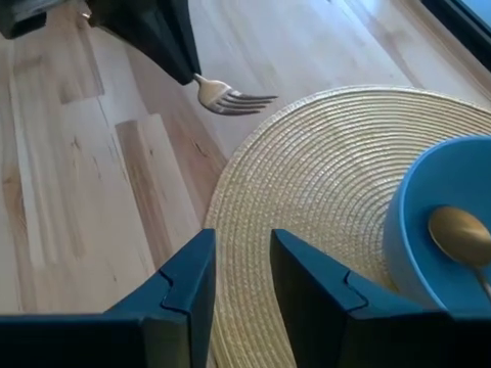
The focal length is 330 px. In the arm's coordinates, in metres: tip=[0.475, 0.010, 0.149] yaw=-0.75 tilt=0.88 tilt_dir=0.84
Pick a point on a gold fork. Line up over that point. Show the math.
Gold fork: at (222, 100)
Where the gripper would land: (233, 314)
Error right in the picture ≈ -0.008 m
Error up in the picture ≈ 0.127 m
Picture right, in the arm's axes = (cos(yaw), sin(yaw)) = (cos(-0.75), sin(-0.75)) = (0.732, -0.682)
Picture up, in the arm's axes = (-sin(yaw), cos(yaw)) = (0.682, 0.732)
Move = error right * picture right + error up * picture up = -0.008 * (0.732, -0.682) + 0.127 * (0.682, 0.732) = (0.081, 0.098) m
Goal = tip + move = (0.475, 0.010) + (0.081, 0.098) = (0.556, 0.108) m
Length of the move = sqrt(0.081^2 + 0.098^2) = 0.127 m
Lined up to begin with (within 0.02 m)? 0.127 >= 0.02, so no
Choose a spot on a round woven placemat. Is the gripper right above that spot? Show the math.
Round woven placemat: at (315, 170)
Where the gripper would land: (233, 314)
Error right in the picture ≈ 0.077 m
Error up in the picture ≈ 0.123 m
Picture right, in the arm's axes = (cos(yaw), sin(yaw)) = (cos(-0.75), sin(-0.75)) = (0.732, -0.682)
Picture up, in the arm's axes = (-sin(yaw), cos(yaw)) = (0.682, 0.732)
Move = error right * picture right + error up * picture up = 0.077 * (0.732, -0.682) + 0.123 * (0.682, 0.732) = (0.140, 0.038) m
Goal = tip + move = (0.475, 0.010) + (0.140, 0.038) = (0.615, 0.048) m
Length of the move = sqrt(0.140^2 + 0.038^2) = 0.145 m
Lined up (within 0.02 m)? 0.145 >= 0.02, so no
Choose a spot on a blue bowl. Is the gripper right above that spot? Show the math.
Blue bowl: at (472, 174)
Where the gripper would land: (233, 314)
Error right in the picture ≈ 0.185 m
Error up in the picture ≈ 0.097 m
Picture right, in the arm's axes = (cos(yaw), sin(yaw)) = (cos(-0.75), sin(-0.75)) = (0.732, -0.682)
Picture up, in the arm's axes = (-sin(yaw), cos(yaw)) = (0.682, 0.732)
Move = error right * picture right + error up * picture up = 0.185 * (0.732, -0.682) + 0.097 * (0.682, 0.732) = (0.202, -0.055) m
Goal = tip + move = (0.475, 0.010) + (0.202, -0.055) = (0.677, -0.045) m
Length of the move = sqrt(0.202^2 + (-0.055)^2) = 0.209 m
Lined up (within 0.02 m)? 0.209 >= 0.02, so no
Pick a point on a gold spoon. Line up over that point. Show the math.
Gold spoon: at (460, 235)
Where the gripper would land: (233, 314)
Error right in the picture ≈ 0.172 m
Error up in the picture ≈ 0.054 m
Picture right, in the arm's axes = (cos(yaw), sin(yaw)) = (cos(-0.75), sin(-0.75)) = (0.732, -0.682)
Picture up, in the arm's axes = (-sin(yaw), cos(yaw)) = (0.682, 0.732)
Move = error right * picture right + error up * picture up = 0.172 * (0.732, -0.682) + 0.054 * (0.682, 0.732) = (0.163, -0.078) m
Goal = tip + move = (0.475, 0.010) + (0.163, -0.078) = (0.638, -0.068) m
Length of the move = sqrt(0.163^2 + (-0.078)^2) = 0.181 m
Lined up to begin with (within 0.02 m)? 0.181 >= 0.02, so no
